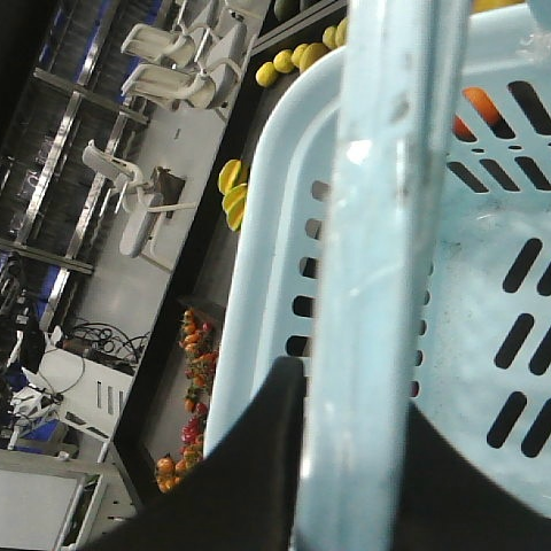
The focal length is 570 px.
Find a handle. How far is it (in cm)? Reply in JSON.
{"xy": [405, 45], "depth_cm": 8.3}
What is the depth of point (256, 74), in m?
1.579
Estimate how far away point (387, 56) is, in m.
0.083
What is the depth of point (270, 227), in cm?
22.4
